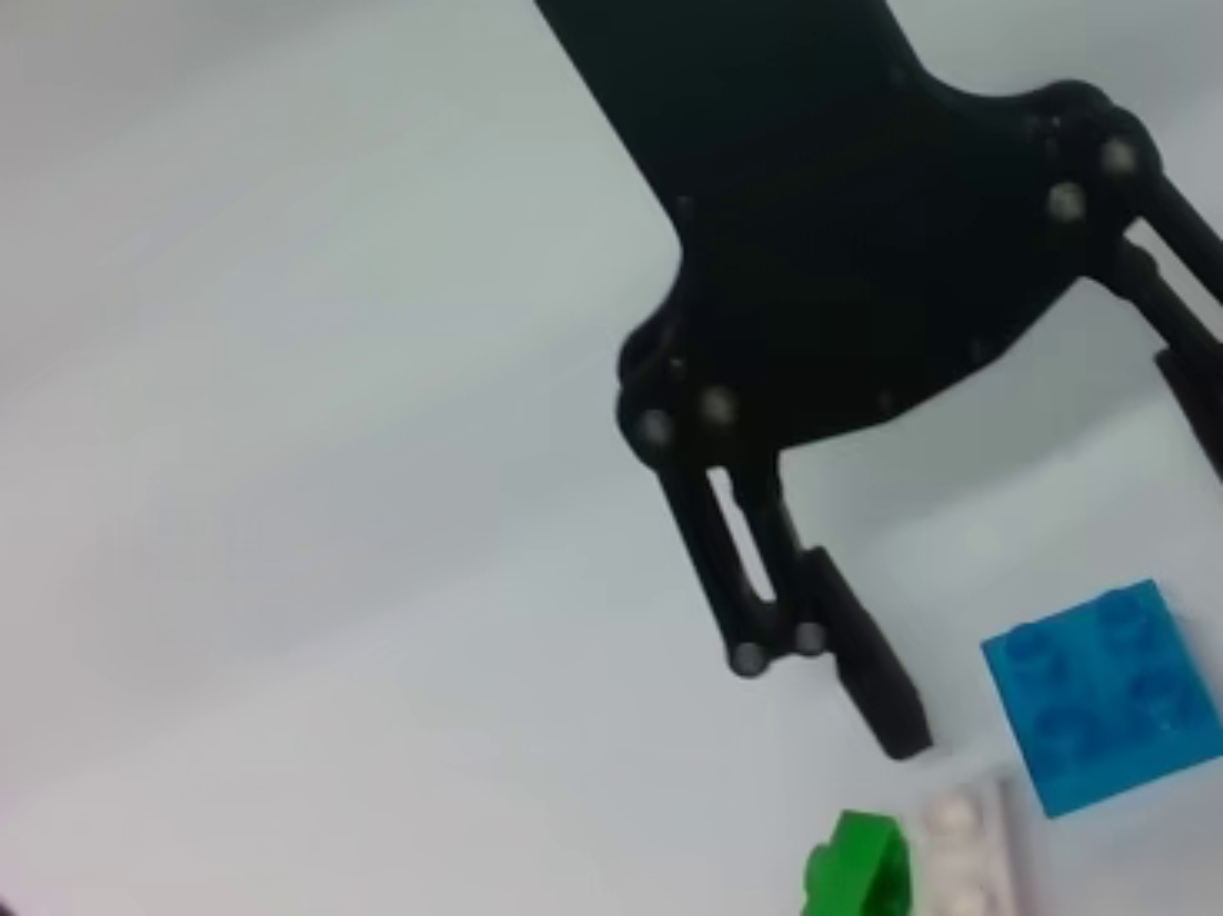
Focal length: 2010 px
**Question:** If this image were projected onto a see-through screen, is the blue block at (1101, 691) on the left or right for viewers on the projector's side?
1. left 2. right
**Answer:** 2. right

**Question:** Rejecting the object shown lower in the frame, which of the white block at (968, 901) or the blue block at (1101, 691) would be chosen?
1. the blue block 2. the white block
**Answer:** 1. the blue block

